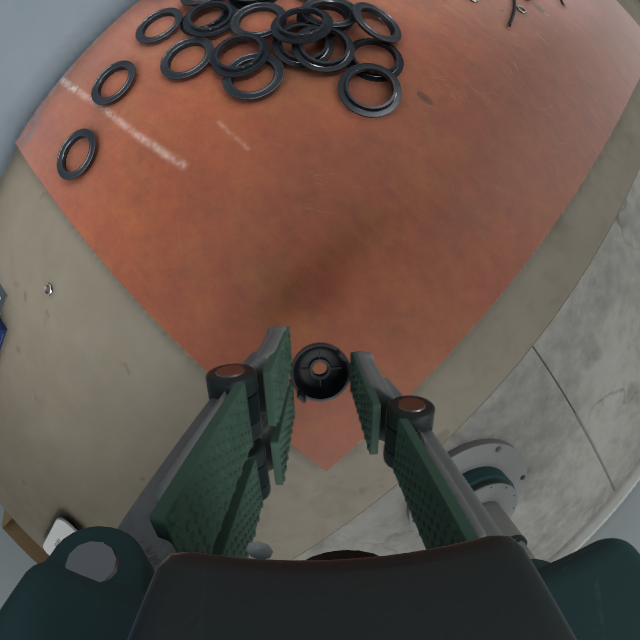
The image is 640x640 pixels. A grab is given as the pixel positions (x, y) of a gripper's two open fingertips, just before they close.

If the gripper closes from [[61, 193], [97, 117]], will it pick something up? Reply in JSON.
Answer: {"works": true}

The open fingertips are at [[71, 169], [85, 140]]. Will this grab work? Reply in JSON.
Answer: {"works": false, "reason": "too_narrow"}

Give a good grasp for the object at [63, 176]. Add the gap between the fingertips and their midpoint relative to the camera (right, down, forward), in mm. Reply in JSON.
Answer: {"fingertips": [[62, 188], [96, 121]], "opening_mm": 78, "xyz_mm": [-248, -170, 232]}

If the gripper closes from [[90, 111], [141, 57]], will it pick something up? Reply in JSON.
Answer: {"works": true}

